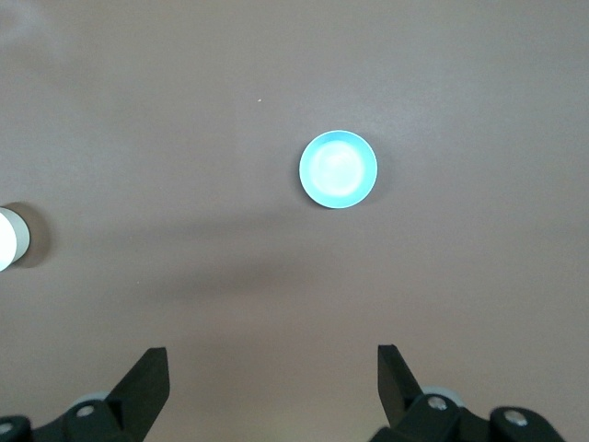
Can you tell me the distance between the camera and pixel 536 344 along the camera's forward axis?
2.059ft

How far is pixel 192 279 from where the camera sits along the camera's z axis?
639 millimetres

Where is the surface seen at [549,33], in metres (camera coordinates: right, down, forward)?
(0.391, -0.292, 0.546)

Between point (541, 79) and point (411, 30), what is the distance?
0.22 m

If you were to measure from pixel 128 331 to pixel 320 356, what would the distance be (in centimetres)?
36.1

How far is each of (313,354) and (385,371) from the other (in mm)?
546

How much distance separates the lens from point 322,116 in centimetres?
58.3

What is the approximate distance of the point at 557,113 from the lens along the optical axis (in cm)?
56.4

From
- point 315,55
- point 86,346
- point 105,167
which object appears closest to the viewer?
point 315,55

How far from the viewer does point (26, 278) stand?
654 mm

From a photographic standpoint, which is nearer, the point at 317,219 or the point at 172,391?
the point at 317,219

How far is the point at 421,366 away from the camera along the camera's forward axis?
645 mm

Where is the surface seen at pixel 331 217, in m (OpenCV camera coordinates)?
(0.060, -0.008, 0.610)

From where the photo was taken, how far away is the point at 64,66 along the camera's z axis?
0.59m

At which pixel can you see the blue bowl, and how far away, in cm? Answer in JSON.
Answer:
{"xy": [338, 169], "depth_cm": 58.9}

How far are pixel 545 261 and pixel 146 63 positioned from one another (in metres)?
0.75

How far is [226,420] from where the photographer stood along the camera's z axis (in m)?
0.68

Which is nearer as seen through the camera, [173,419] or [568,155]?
[568,155]
